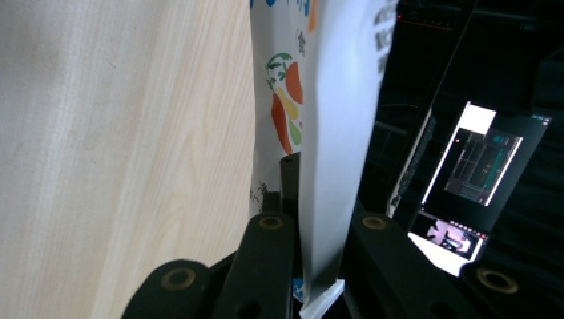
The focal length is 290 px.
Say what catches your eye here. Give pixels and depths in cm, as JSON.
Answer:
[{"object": "packet", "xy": [339, 100], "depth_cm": 5.5}, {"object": "lit screen", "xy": [474, 180], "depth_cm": 121.4}]

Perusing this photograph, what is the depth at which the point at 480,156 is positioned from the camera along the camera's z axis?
3.891 ft

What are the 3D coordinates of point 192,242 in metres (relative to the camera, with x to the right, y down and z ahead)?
(-0.100, 0.093, 0.322)

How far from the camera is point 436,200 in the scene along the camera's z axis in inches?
50.69

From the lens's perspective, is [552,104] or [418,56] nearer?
[552,104]

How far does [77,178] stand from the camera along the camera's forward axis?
0.616ft

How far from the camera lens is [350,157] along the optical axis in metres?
0.061

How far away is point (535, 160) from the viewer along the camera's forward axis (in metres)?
1.323

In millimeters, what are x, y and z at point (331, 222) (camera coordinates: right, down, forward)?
(12, 15, 68)

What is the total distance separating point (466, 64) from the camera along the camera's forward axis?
3.910 feet

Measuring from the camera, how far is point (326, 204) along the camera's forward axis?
0.065m

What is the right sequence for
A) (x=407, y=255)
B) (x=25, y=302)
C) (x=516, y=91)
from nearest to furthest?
1. (x=407, y=255)
2. (x=25, y=302)
3. (x=516, y=91)

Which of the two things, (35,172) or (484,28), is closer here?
(35,172)

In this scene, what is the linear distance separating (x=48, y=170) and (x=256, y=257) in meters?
0.173

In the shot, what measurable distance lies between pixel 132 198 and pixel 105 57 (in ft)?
0.360

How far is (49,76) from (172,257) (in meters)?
0.208

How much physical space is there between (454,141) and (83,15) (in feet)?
4.440

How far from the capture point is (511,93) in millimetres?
1123
